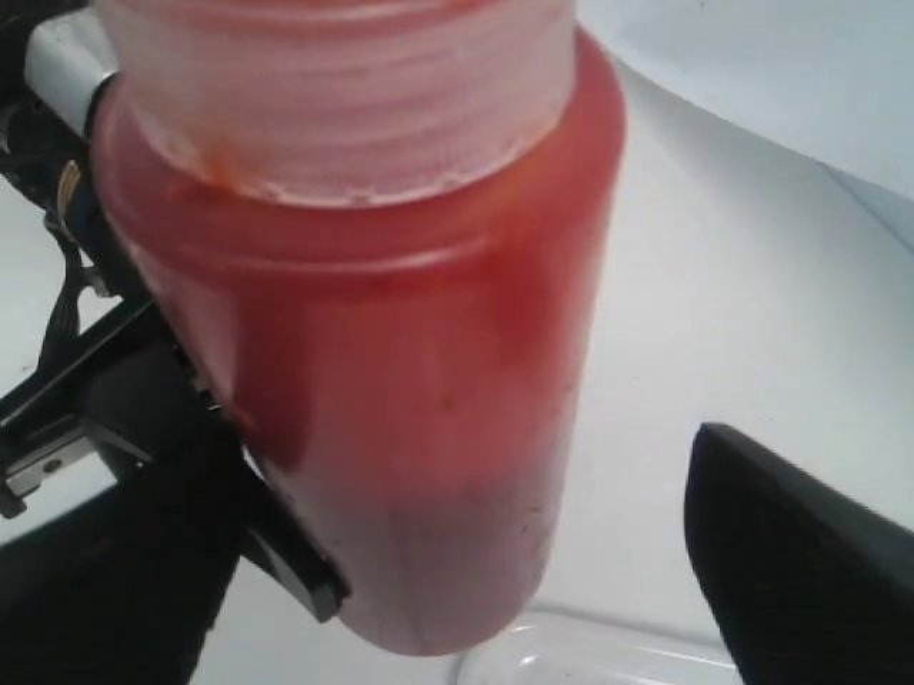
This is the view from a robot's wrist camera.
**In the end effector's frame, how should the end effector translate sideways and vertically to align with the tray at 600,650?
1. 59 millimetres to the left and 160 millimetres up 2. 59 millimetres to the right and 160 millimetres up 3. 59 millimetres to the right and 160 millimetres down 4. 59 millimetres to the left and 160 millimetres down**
3

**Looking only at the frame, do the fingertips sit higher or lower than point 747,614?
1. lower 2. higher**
2

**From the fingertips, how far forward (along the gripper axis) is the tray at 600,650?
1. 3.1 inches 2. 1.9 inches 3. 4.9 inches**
3

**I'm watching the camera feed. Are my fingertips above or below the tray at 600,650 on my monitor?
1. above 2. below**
1

